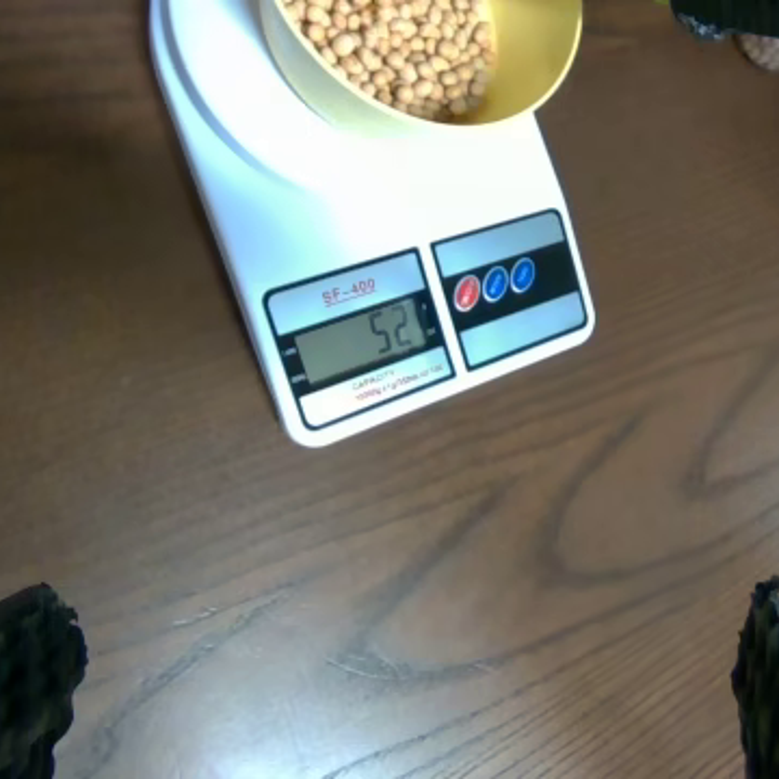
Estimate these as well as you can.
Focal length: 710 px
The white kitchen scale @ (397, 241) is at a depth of 28.2 centimetres.
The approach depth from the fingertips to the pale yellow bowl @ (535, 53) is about 22.3 centimetres.
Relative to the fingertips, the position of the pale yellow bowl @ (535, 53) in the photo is higher.
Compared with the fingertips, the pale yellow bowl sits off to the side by 4.5 centimetres right.
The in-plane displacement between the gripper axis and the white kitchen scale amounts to 0.7 centimetres left and 0.1 centimetres up.
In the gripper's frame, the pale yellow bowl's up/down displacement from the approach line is 7.0 centimetres up.
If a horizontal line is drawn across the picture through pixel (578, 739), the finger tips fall above it.
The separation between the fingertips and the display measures 19.2 centimetres.
